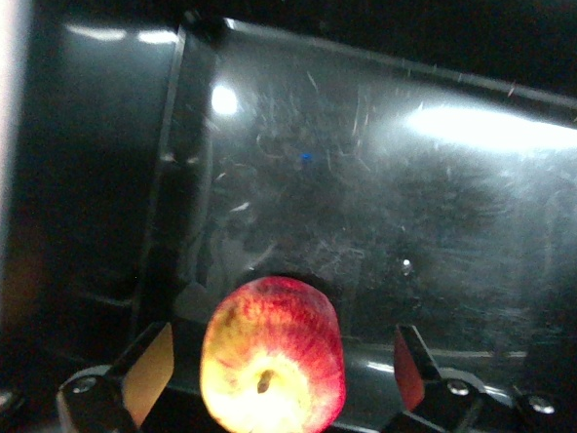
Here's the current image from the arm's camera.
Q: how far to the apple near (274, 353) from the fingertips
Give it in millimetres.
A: 8
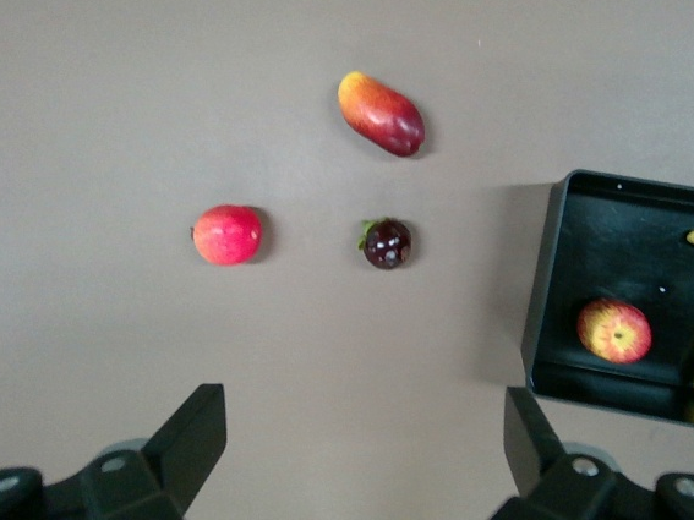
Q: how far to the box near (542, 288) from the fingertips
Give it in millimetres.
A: 376
